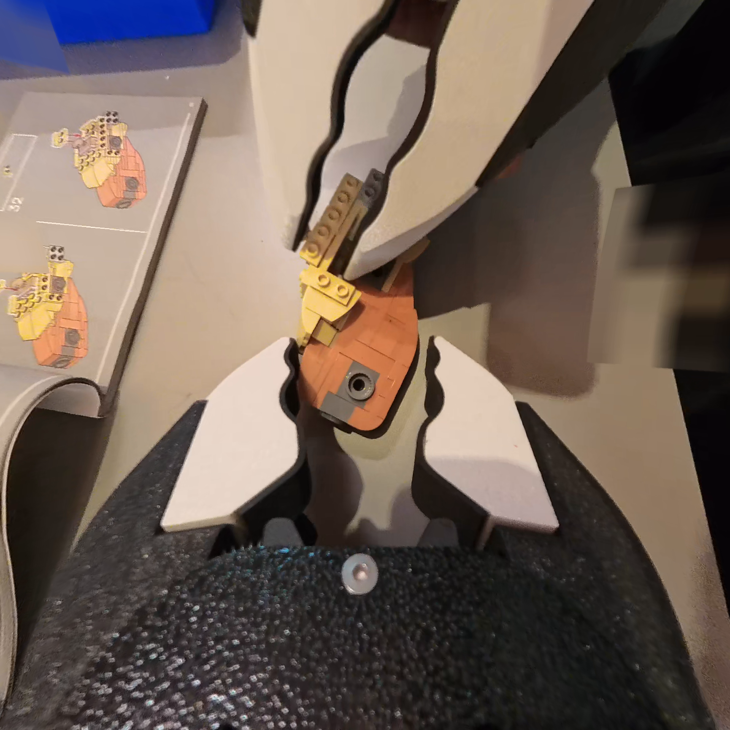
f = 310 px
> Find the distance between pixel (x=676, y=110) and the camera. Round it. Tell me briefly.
16 cm from the camera.
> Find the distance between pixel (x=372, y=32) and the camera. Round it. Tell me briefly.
8 cm from the camera.
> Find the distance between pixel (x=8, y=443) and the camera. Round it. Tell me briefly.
11 cm from the camera.
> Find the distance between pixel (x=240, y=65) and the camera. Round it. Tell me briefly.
20 cm from the camera.
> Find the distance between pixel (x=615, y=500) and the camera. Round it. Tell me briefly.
13 cm from the camera.
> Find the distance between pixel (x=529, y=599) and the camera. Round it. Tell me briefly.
5 cm from the camera.
